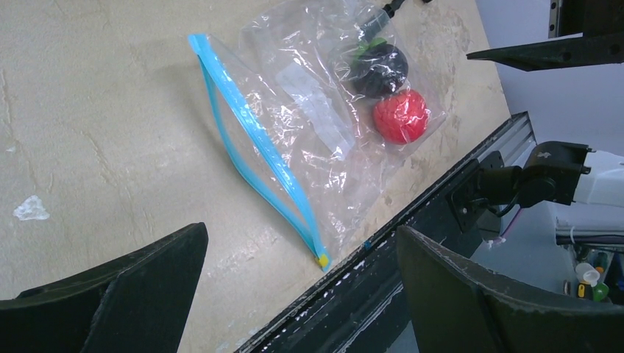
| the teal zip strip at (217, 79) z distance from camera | 243 mm |
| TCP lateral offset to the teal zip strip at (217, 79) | 68 mm to the left |
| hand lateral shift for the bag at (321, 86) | 14 mm to the right |
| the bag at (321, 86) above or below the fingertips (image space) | above |
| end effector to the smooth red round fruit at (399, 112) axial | 229 mm |
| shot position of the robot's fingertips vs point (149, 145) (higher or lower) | lower |
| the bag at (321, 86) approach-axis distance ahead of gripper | 246 mm |
